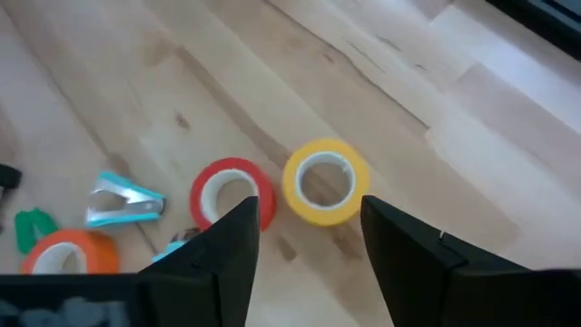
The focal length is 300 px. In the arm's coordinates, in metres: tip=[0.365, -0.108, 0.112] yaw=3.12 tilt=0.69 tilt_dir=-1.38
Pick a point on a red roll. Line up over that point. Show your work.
Red roll: pixel (229, 169)
Going straight down, the gripper lands at: (329, 237)
Offset right in the image ≈ -0.074 m
Offset up in the image ≈ 0.048 m
Image right, in the arm's axes = (cos(yaw), sin(yaw)) = (cos(3.12), sin(3.12)) = (-1.000, 0.022)
Image up, in the arm's axes = (-sin(yaw), cos(yaw)) = (-0.022, -1.000)
Move = offset right * image right + offset up * image up = -0.074 * (-1.000, 0.022) + 0.048 * (-0.022, -1.000) = (0.073, -0.050) m
Target = tip + move = (0.365, -0.108) + (0.073, -0.050) = (0.438, -0.158) m
Length of the move = sqrt(0.073^2 + (-0.050)^2) = 0.088 m
Lined up already (within 0.02 m)? 0.088 >= 0.02, so no
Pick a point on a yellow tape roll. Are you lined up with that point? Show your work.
Yellow tape roll: pixel (325, 150)
Going straight down, the gripper lands at: (329, 237)
Offset right in the image ≈ 0.000 m
Offset up in the image ≈ 0.064 m
Image right, in the arm's axes = (cos(yaw), sin(yaw)) = (cos(3.12), sin(3.12)) = (-1.000, 0.022)
Image up, in the arm's axes = (-sin(yaw), cos(yaw)) = (-0.022, -1.000)
Move = offset right * image right + offset up * image up = 0.000 * (-1.000, 0.022) + 0.064 * (-0.022, -1.000) = (-0.001, -0.064) m
Target = tip + move = (0.365, -0.108) + (-0.001, -0.064) = (0.364, -0.172) m
Length of the move = sqrt((-0.001)^2 + (-0.064)^2) = 0.064 m
Lined up (within 0.02 m)? 0.064 >= 0.02, so no
